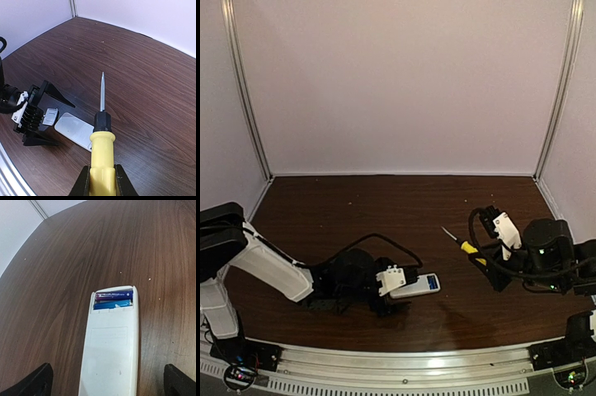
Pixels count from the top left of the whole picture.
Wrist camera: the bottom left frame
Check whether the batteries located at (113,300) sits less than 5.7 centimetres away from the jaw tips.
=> nope
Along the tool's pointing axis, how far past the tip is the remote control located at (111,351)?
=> Close to 2.7 centimetres.
